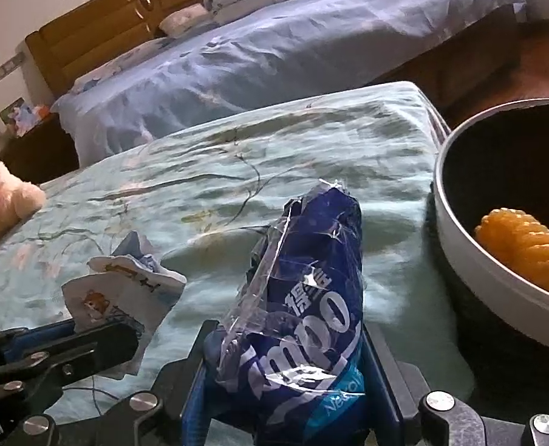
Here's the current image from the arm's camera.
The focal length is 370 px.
Is the distance from the camera to the surface at 515,172 greater than the distance to the surface at 475,386? True or false?
True.
Can you tell how far the surface at 192,429 is from the camera? Don't use digits.
Seven centimetres.
Estimate the camera's range to the surface at 315,13. Don't use digits.
Seventy-nine centimetres.
What's the camera depth reading for the surface at 399,120? Don't use digits.
Thirty-one centimetres.
What depth would a depth sensor at the camera report for the surface at 200,16? Don't use digits.
Two hundred twenty-seven centimetres.
